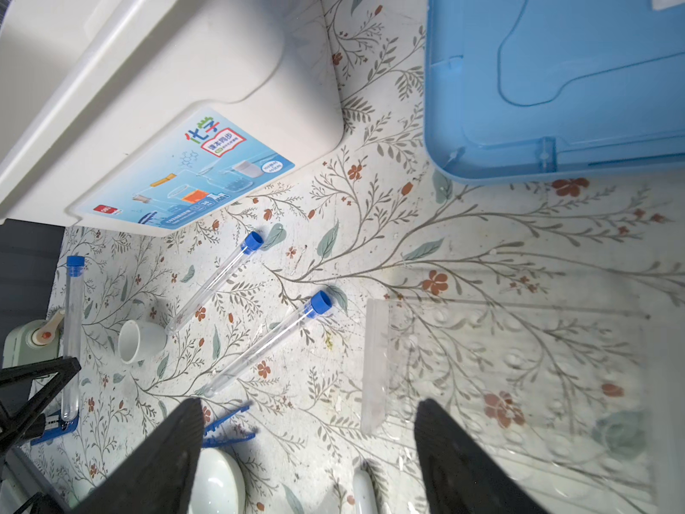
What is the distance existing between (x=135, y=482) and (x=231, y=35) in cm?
16.2

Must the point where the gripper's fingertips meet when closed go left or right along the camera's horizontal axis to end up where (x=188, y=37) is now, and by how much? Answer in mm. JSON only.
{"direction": "left", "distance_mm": 59}

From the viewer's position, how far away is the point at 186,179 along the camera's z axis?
9.05 inches

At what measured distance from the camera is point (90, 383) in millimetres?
385

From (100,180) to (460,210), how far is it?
0.877 ft

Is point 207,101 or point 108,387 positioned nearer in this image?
point 207,101

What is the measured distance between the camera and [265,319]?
26.3 cm

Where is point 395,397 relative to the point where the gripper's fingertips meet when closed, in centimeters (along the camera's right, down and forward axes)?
(4.7, 4.1, 10.9)

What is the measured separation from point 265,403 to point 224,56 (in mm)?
242

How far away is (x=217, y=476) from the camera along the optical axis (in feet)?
0.782

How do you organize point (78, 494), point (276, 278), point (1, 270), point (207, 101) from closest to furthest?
point (207, 101)
point (276, 278)
point (78, 494)
point (1, 270)

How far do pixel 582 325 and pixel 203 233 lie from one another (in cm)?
33.3

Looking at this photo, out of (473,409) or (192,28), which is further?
(473,409)

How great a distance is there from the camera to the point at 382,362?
8.15 inches

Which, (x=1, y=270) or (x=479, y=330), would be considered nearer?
(x=479, y=330)

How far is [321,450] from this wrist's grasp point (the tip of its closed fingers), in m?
0.155

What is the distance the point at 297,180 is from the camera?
0.889 ft

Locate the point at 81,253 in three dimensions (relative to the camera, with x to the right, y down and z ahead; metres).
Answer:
(-0.467, -0.005, 0.462)

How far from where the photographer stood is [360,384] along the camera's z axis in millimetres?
217

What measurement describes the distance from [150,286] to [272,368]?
224 millimetres

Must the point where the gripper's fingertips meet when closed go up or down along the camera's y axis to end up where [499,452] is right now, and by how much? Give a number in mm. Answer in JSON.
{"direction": "down", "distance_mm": 54}

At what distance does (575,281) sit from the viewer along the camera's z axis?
174 millimetres

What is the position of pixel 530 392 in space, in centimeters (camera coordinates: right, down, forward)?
(10.2, 7.0, 17.4)

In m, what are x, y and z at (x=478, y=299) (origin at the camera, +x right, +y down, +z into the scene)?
(0.083, 0.025, 0.192)

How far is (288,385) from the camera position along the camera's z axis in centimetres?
24.2

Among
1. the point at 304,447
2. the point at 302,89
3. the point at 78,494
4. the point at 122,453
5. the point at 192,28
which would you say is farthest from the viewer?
the point at 78,494

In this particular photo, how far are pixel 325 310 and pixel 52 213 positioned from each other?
0.836 ft
